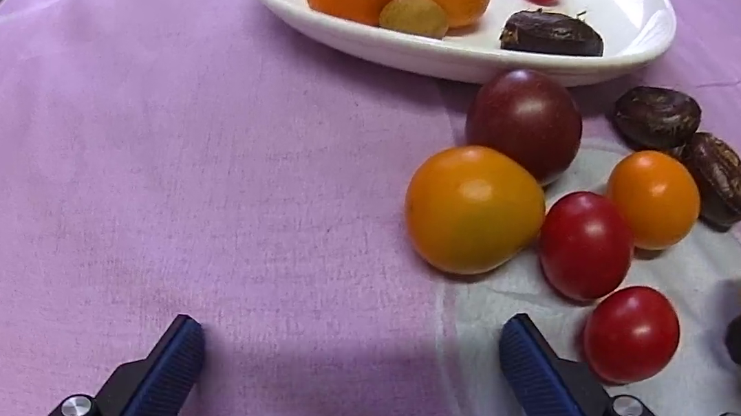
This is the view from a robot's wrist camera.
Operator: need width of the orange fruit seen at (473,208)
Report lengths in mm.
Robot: 39mm
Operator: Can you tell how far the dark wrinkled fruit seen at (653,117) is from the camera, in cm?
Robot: 14.0cm
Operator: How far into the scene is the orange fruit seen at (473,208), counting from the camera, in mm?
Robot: 108mm
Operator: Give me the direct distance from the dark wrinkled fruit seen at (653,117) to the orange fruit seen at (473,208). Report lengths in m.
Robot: 0.105m
